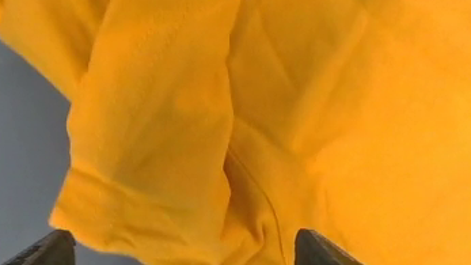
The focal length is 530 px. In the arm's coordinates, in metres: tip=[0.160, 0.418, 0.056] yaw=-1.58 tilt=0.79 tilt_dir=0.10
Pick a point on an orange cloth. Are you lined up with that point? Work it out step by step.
Orange cloth: pixel (361, 41)
Going straight down, the gripper lands at: (189, 230)
Error right in the image ≈ 0.054 m
Error up in the image ≈ 0.061 m
Image right, in the arm's axes = (cos(yaw), sin(yaw)) = (cos(-1.58), sin(-1.58)) = (-0.009, -1.000)
Image up, in the arm's axes = (-sin(yaw), cos(yaw)) = (1.000, -0.009)
Move = error right * image right + error up * image up = 0.054 * (-0.009, -1.000) + 0.061 * (1.000, -0.009) = (0.061, -0.055) m
New position = tip + move = (0.160, 0.418) + (0.061, -0.055) = (0.221, 0.363) m
Length of the move = sqrt(0.061^2 + (-0.055)^2) = 0.082 m
Lined up (within 0.02 m)? 0.082 >= 0.02, so no
